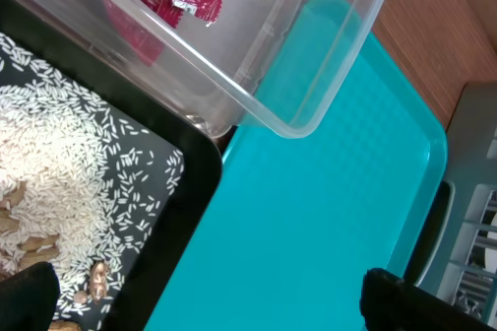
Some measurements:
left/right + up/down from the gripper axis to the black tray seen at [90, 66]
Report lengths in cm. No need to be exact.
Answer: left by 7, up by 4
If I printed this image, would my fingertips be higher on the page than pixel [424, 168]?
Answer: no
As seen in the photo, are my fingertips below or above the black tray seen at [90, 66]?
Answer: below
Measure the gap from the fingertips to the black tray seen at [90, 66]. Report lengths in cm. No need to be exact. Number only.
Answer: 15
